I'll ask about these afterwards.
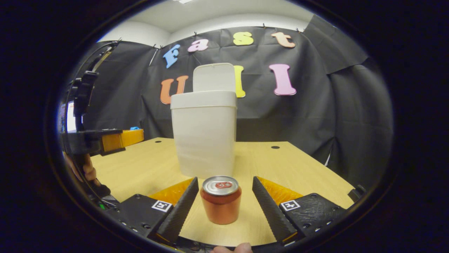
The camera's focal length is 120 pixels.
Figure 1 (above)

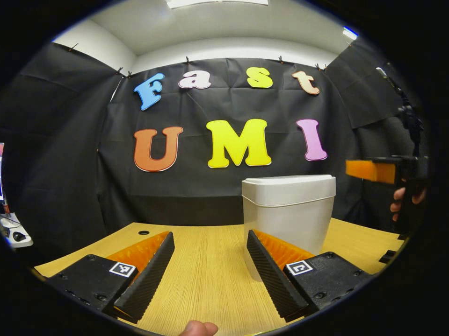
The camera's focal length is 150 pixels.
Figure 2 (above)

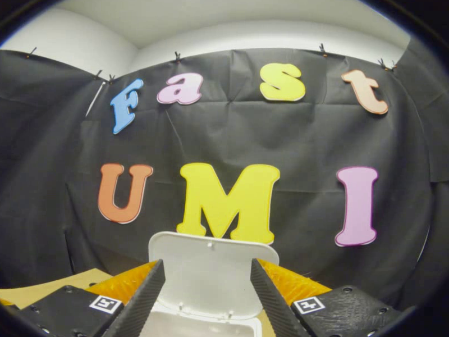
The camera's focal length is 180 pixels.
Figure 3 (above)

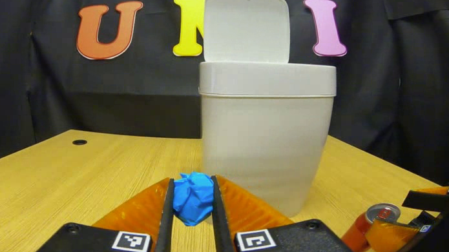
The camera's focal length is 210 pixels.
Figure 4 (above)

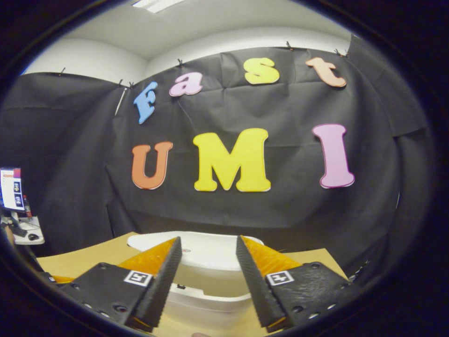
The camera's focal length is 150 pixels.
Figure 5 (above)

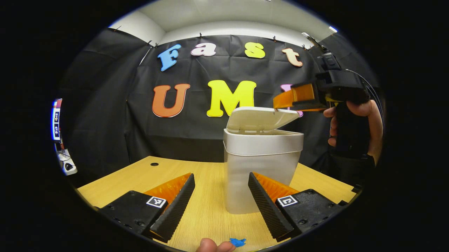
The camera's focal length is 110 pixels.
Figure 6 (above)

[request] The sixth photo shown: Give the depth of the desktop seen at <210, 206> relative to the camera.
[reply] 263mm
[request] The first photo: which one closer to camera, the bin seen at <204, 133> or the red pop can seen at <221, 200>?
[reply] The red pop can
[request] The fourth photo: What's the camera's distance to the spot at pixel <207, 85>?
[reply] 215mm
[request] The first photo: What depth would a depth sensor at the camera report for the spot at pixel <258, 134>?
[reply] 767mm
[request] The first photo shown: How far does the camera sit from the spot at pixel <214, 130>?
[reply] 301mm
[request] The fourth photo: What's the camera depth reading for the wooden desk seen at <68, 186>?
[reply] 308mm
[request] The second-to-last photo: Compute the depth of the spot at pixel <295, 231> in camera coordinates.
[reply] 536mm
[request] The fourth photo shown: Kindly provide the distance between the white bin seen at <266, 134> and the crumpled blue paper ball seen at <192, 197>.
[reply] 127mm
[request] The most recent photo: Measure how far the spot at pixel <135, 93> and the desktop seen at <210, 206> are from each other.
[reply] 957mm
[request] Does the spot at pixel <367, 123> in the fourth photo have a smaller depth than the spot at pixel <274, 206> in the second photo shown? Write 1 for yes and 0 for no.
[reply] 0
